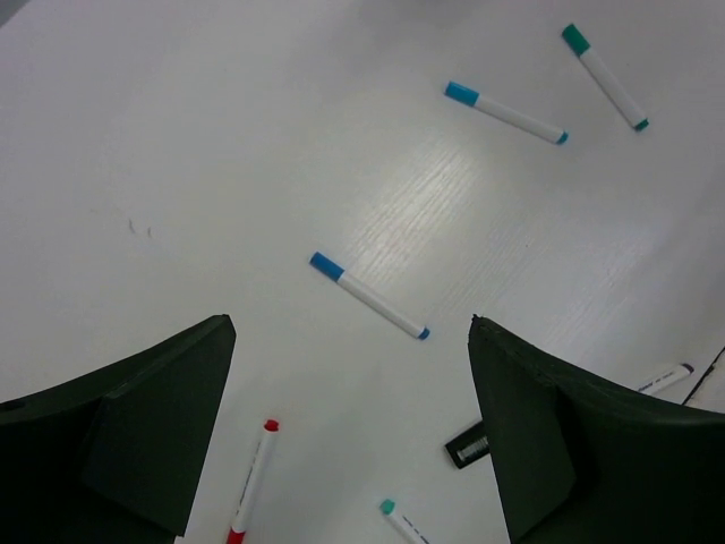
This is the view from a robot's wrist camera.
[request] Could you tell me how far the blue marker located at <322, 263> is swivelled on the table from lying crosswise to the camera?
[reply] Approximately 36 deg
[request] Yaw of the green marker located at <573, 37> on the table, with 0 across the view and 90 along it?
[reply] Approximately 54 deg
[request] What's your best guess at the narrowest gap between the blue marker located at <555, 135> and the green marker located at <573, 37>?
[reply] Approximately 6.0 centimetres
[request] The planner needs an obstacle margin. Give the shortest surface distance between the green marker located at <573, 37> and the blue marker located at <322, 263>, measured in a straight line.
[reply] Approximately 27.8 centimetres
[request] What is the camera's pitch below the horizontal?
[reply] Approximately 84 deg
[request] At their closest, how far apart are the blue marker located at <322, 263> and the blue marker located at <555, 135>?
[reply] Approximately 19.0 centimetres
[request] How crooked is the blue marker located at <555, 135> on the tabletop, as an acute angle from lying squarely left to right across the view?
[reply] Approximately 25 deg
